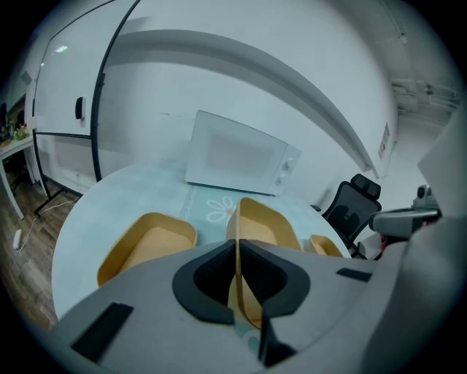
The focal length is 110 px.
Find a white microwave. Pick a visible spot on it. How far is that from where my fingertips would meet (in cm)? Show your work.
Where the fingertips would meet: at (242, 235), depth ≈ 11.0 cm
White microwave: at (230, 155), depth ≈ 37.4 cm
Forward = object depth − fingertip depth = 37.4 − 11.0 = 26.4 cm
Right of the fingertips ≈ -2.2 cm
Down from the fingertips ≈ -15.8 cm
Straight-line distance = √(forward² + right² + down²) = √(26.4² + (-2.2)² + (-15.8)²) = 30.8 cm
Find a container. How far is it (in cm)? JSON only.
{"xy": [157, 235], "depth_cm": 18.3}
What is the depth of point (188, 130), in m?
0.642
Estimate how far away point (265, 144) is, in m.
0.385
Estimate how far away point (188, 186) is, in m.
0.386
